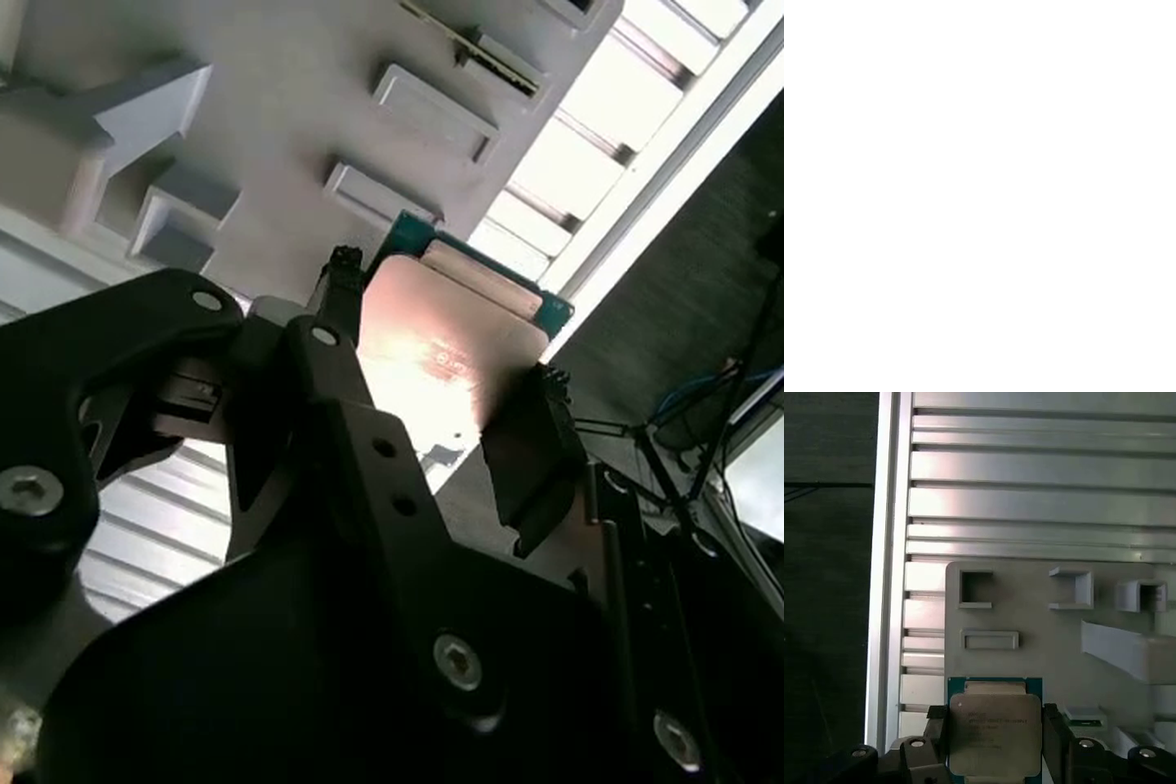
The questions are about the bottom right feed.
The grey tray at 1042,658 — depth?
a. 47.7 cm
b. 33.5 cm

b

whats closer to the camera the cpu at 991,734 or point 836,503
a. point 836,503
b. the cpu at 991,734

b

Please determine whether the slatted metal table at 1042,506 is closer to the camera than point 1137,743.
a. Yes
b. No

b

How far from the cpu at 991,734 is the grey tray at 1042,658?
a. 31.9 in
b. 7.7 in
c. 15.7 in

b

